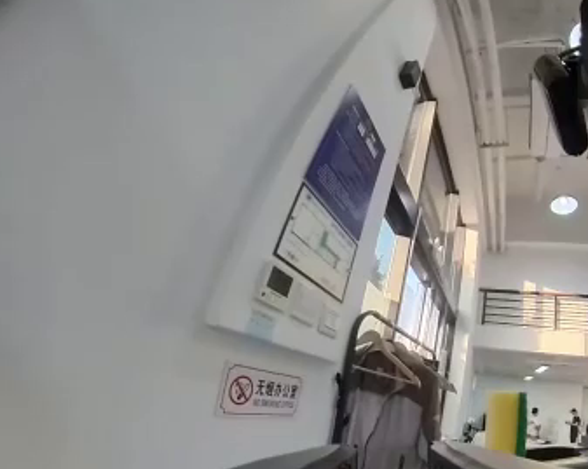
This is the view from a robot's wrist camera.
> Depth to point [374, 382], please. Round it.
Approximately 35 in.
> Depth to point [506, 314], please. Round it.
Approximately 133 in.
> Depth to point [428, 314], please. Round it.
Approximately 95 in.
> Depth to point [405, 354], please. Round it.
Approximately 34 in.
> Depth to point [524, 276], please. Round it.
Approximately 138 in.
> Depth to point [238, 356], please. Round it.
Approximately 23 in.
